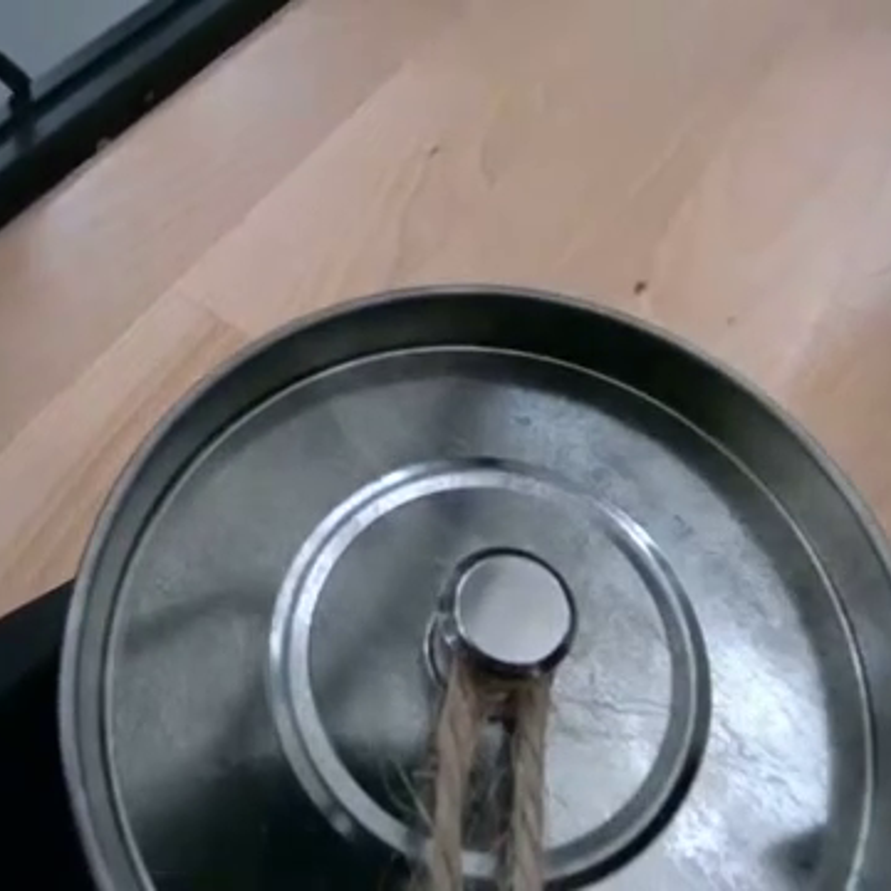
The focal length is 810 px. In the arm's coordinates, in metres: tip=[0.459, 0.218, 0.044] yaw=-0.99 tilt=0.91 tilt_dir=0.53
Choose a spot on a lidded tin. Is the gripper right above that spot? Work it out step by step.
Lidded tin: pixel (503, 617)
Spot straight below the gripper: (465, 579)
Offset right in the image: about -0.002 m
Offset up in the image: about -0.016 m
Image right, in the arm's axes = (cos(yaw), sin(yaw)) = (cos(-0.99), sin(-0.99)) = (0.549, -0.836)
Image up, in the arm's axes = (-sin(yaw), cos(yaw)) = (0.836, 0.549)
Move = offset right * image right + offset up * image up = -0.002 * (0.549, -0.836) + (-0.016) * (0.836, 0.549) = (-0.014, -0.007) m
Target = tip + move = (0.459, 0.218) + (-0.014, -0.007) = (0.445, 0.211) m
Length of the move = sqrt((-0.014)^2 + (-0.007)^2) = 0.016 m
Lined up (within 0.02 m)? 0.016 < 0.02, so yes
